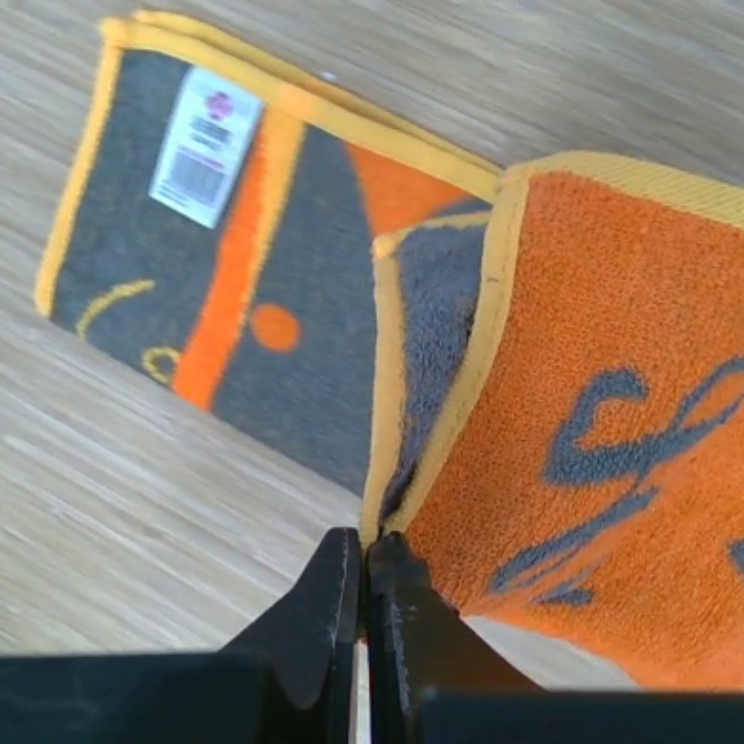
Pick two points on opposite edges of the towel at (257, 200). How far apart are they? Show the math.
Physical size ≈ 12.9 cm
Opposite edges: (169, 388), (316, 78)
Size in the image = √((316 − 169)² + (388 − 78)²) = 343 px
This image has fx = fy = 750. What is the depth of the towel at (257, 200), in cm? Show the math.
Distance = focal length × physical size ÷ size in the image = 750 × 12.9 ÷ 343 = 28.2 cm
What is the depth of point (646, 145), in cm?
23.7
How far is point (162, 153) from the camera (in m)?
0.276
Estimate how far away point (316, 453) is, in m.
0.290
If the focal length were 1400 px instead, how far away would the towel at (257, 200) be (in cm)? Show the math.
Distance = focal length × physical size ÷ size in the image = 1400 × 12.9 ÷ 343 = 52.7 cm
